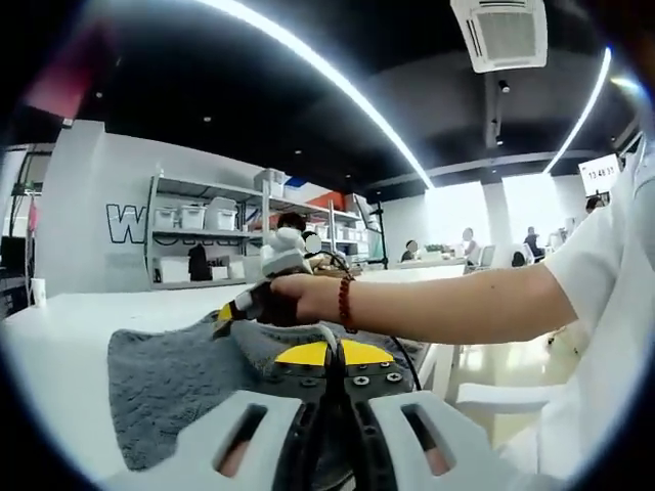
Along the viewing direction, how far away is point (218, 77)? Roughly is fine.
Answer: Estimated at 62 in.
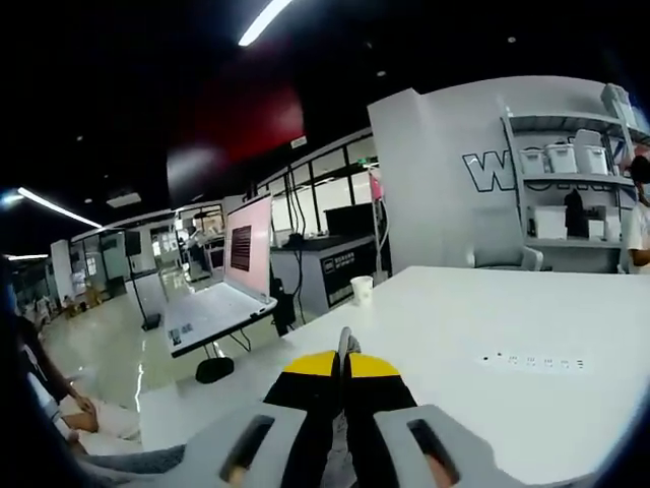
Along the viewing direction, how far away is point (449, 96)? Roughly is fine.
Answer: Estimated at 72 in.
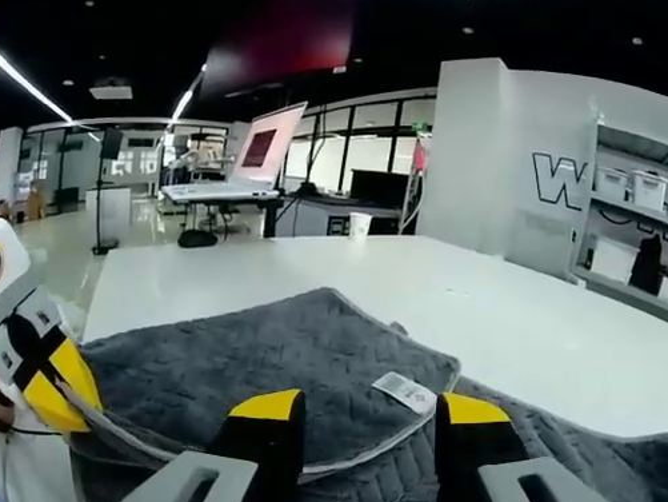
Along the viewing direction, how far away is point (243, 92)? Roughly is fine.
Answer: Estimated at 28 in.
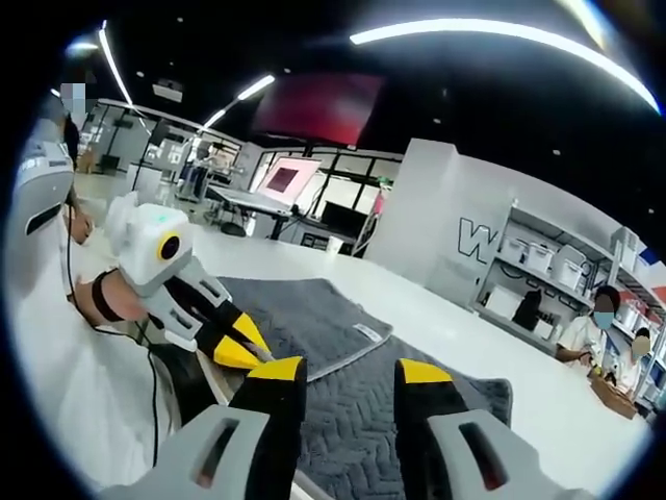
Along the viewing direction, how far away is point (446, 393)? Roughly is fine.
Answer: Estimated at 3 in.
